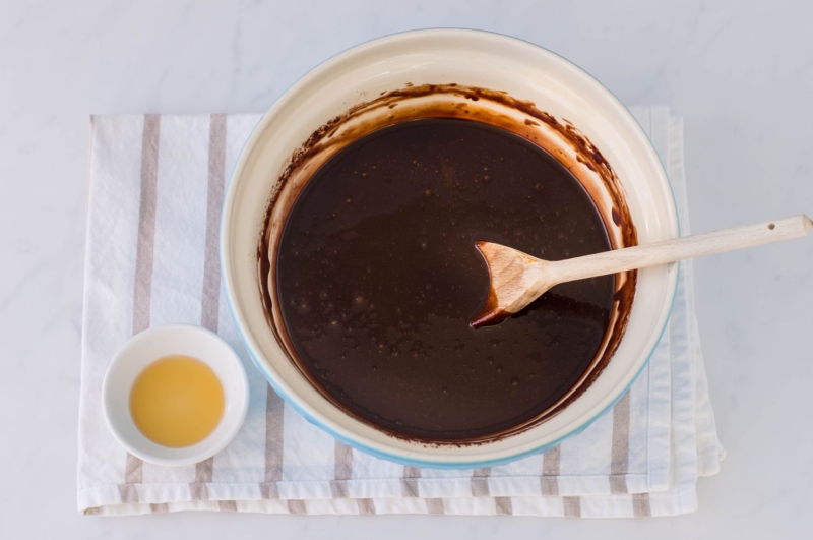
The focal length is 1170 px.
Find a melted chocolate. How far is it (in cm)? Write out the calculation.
Position in the image: (434, 280)
Endpoints: (306, 185), (577, 380)
Size in the image = √((577 − 306)² + (380 − 185)²) = 334 px
Actual size ≈ 21.0 cm
Distance = focal length × actual size ÷ size in the image = 1170 × 21.0 ÷ 334 = 73.6 cm
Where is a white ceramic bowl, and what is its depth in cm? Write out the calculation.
Position in the image: (468, 70)
Endpoints: (225, 204), (676, 225)
Size in the image = √((676 − 225)² + (225 − 204)²) = 451 px
Actual size ≈ 27.1 cm
Distance = focal length × actual size ÷ size in the image = 1170 × 27.1 ÷ 451 = 70.3 cm
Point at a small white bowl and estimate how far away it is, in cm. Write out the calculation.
Position in the image: (161, 349)
Endpoints: (103, 408), (245, 372)
Size in the image = √((245 − 103)² + (408 − 372)²) = 146 px
Actual size ≈ 9.4 cm
Distance = focal length × actual size ÷ size in the image = 1170 × 9.4 ÷ 146 = 75.3 cm
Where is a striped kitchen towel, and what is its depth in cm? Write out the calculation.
Position in the image: (276, 437)
Endpoints: (88, 285), (713, 473)
Size in the image = √((713 − 88)² + (473 − 285)²) = 653 px
Actual size ≈ 43.1 cm
Distance = focal length × actual size ÷ size in the image = 1170 × 43.1 ÷ 653 = 77.2 cm
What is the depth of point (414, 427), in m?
0.716
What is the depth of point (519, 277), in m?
0.710
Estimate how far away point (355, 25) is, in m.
0.844
